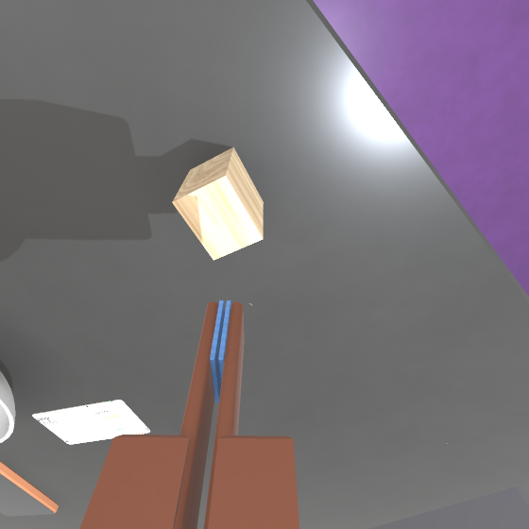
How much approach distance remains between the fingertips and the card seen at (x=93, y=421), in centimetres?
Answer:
8.2 cm
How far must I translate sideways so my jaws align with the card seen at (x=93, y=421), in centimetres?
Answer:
Left by 13.8 cm
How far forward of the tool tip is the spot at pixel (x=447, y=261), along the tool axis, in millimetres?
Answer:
82 mm
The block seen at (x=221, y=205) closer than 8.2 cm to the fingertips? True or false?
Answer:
True
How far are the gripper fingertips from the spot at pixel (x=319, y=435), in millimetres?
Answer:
253 mm
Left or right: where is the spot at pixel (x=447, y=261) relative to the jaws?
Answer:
Right
